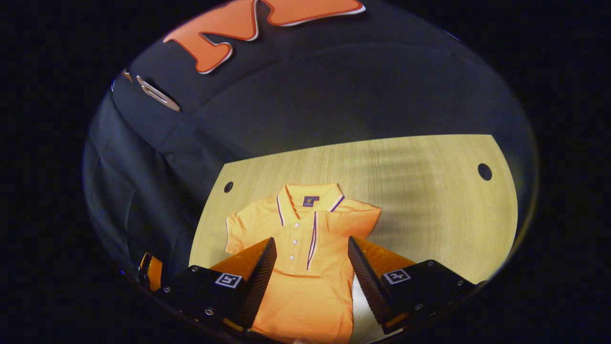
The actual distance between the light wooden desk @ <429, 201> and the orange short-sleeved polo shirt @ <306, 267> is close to 0.31 m.
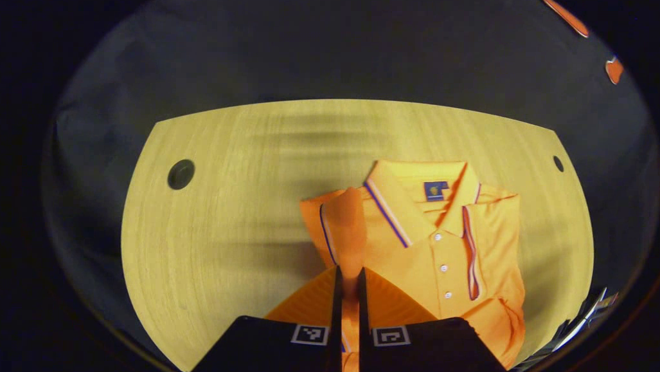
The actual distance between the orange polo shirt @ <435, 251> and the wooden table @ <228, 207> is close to 0.27 m.
